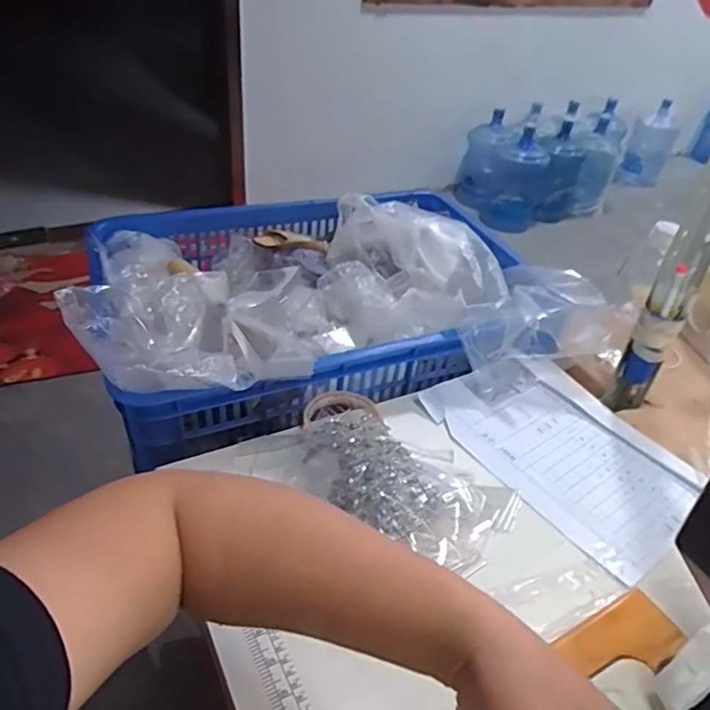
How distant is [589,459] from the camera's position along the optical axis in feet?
2.141

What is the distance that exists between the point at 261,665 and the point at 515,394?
434mm

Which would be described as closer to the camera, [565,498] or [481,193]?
[565,498]

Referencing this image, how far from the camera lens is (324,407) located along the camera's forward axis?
0.664 metres

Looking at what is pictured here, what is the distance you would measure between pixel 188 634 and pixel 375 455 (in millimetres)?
744

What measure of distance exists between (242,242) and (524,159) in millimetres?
1963

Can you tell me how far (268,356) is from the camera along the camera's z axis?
2.126ft

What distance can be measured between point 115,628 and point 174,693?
3.228 ft

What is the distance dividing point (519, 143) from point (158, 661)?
2.329 m

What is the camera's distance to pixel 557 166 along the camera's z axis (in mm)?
2577

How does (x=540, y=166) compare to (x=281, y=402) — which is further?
(x=540, y=166)

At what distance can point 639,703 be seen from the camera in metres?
0.430

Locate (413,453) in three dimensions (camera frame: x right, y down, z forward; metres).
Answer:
(0.056, 0.095, 0.557)

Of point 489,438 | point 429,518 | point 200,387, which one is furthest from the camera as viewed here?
point 489,438

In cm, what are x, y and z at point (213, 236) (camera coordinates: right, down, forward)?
(-22.6, -19.0, 93.0)

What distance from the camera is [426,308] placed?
760 mm

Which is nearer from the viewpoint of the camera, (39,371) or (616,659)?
(616,659)

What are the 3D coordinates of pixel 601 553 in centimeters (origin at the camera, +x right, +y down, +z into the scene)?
(23.3, 18.8, 55.0)

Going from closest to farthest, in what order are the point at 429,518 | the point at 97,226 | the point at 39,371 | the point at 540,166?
the point at 429,518 → the point at 97,226 → the point at 39,371 → the point at 540,166

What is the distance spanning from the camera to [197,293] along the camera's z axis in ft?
2.264

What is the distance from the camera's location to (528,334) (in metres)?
0.733

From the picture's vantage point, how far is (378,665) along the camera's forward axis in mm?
444

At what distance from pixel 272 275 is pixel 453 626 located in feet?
1.881
